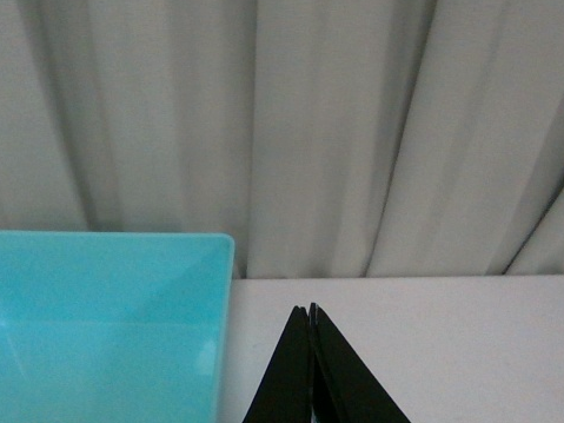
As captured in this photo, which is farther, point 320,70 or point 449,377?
point 449,377

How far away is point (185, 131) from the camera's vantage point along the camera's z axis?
1.246 feet

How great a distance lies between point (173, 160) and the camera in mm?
393

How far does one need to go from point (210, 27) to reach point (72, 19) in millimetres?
102

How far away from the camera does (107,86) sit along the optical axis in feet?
1.162

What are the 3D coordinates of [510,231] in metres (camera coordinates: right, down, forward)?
(0.228, 0.020, 0.482)

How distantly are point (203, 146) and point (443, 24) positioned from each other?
20.5 cm

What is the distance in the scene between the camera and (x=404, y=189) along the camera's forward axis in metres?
0.430

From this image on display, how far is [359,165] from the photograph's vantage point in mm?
415

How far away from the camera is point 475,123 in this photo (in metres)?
0.389

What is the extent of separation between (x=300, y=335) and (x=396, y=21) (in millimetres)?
323

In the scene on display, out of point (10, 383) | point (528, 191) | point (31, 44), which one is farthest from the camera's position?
point (528, 191)

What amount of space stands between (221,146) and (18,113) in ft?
0.532

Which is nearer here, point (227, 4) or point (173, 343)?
point (227, 4)

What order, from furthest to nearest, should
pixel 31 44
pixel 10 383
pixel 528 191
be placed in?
pixel 528 191, pixel 10 383, pixel 31 44

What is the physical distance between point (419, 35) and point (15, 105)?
0.316 metres

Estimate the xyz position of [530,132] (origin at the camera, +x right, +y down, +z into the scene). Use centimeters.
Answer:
(20.6, -6.6, 39.9)

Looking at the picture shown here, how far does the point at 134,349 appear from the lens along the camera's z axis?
1.334 feet

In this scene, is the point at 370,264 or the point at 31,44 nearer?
the point at 31,44

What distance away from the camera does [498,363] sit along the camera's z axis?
423mm

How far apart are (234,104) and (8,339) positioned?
29.2 centimetres

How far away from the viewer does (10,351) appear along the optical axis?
0.399 metres

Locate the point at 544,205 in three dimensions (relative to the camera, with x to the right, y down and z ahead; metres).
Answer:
(0.254, -0.006, 0.468)
